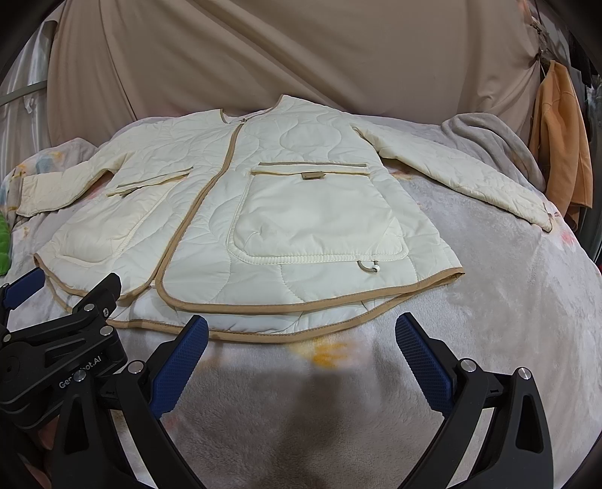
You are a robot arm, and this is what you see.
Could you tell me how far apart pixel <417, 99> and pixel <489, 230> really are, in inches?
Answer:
Close to 18.1 inches.
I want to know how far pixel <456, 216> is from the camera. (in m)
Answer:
Looks like 0.273 meters.
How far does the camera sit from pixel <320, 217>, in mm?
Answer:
The depth is 191 millimeters.
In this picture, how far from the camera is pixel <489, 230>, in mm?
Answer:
Looks like 252 millimeters.
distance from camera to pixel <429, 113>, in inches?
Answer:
Depth: 20.1 inches.
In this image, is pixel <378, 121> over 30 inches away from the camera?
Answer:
No
